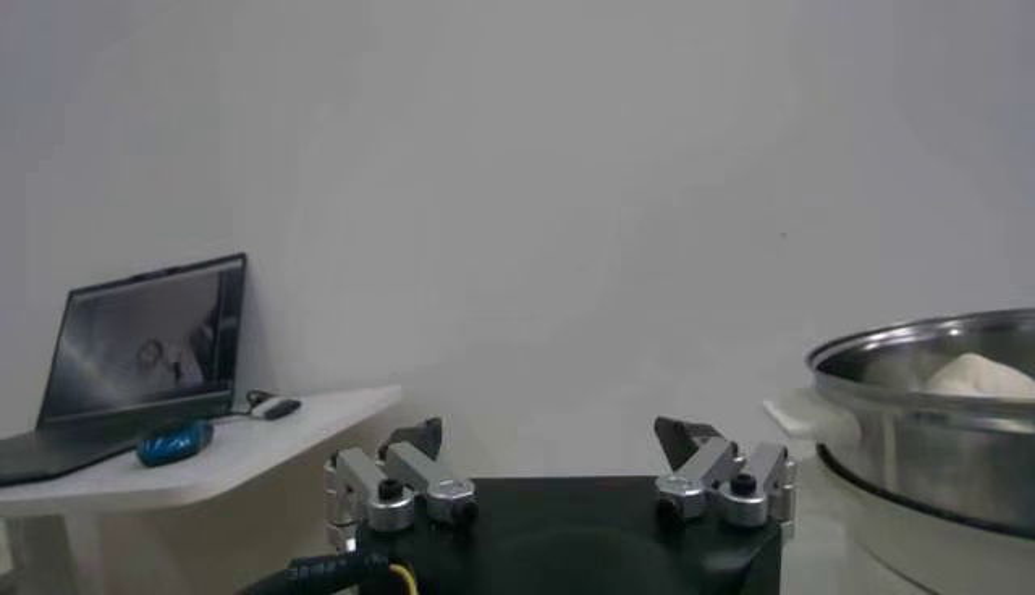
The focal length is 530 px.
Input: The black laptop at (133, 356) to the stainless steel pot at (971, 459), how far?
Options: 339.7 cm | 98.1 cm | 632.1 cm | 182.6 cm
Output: 98.1 cm
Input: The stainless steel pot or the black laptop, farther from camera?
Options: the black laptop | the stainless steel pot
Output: the black laptop
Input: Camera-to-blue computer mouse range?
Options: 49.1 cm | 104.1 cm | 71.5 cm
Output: 49.1 cm
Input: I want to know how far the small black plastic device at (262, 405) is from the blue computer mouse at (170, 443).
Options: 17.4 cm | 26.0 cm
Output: 17.4 cm
